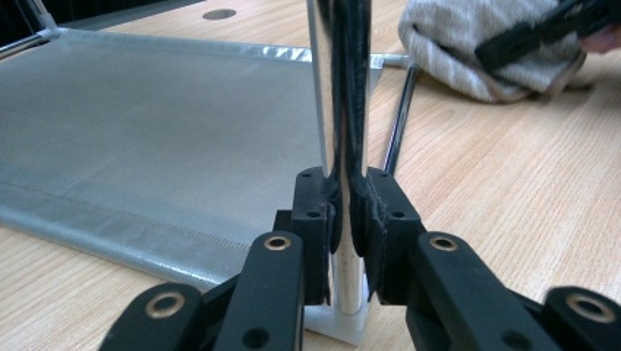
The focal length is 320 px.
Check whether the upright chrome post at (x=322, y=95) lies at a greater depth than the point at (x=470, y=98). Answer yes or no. no
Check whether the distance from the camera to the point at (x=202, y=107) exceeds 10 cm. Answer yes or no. yes
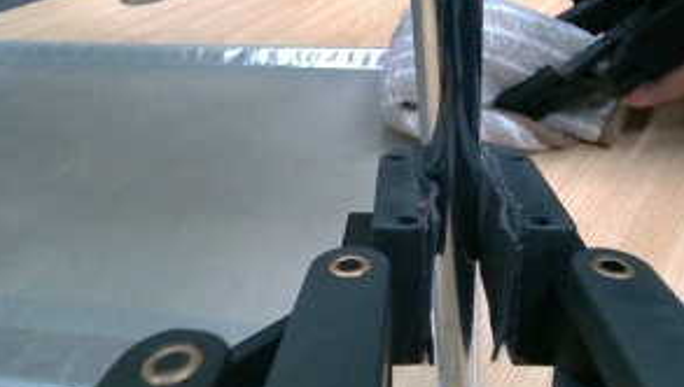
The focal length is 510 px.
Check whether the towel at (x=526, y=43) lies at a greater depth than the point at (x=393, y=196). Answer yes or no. yes
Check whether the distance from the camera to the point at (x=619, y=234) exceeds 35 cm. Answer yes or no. no
